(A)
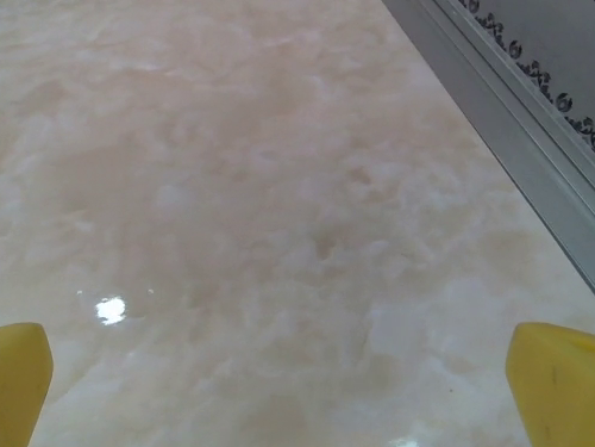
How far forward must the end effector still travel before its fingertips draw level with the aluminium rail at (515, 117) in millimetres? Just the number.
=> 219
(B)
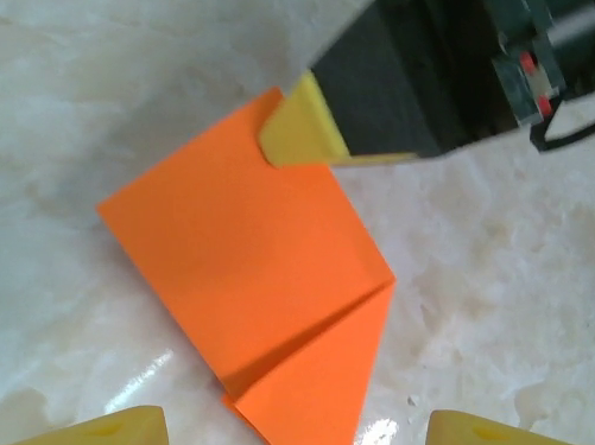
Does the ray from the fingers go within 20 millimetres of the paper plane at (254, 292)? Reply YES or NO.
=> NO
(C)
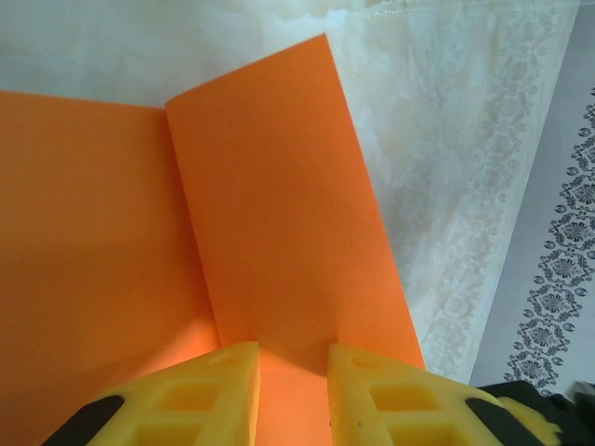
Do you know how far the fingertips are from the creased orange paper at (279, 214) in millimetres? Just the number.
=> 39
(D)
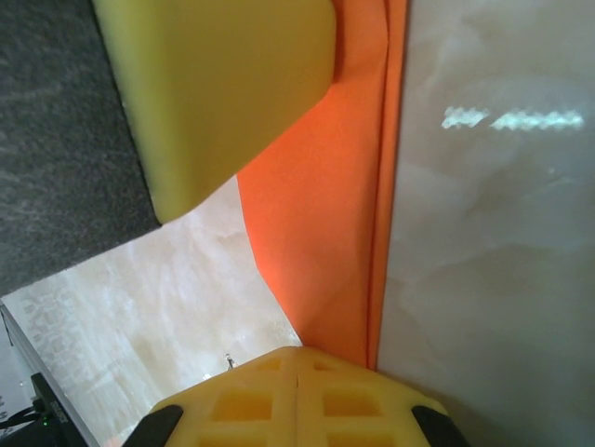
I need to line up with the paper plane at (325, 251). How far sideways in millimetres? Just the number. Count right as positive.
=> 5
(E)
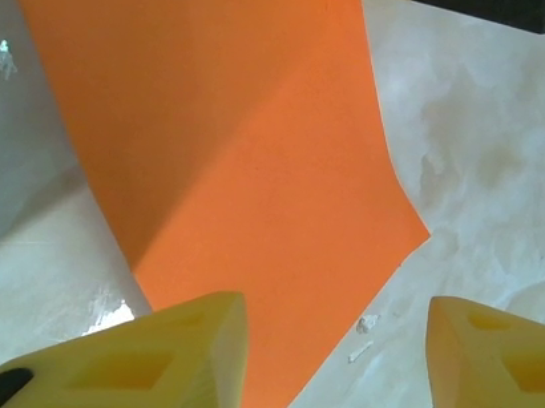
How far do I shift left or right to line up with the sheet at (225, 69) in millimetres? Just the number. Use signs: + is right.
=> -30
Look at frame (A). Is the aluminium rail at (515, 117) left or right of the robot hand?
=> right
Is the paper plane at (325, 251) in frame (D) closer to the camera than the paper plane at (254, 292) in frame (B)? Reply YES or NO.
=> YES
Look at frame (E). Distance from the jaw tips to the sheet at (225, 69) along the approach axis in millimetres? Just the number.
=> 60
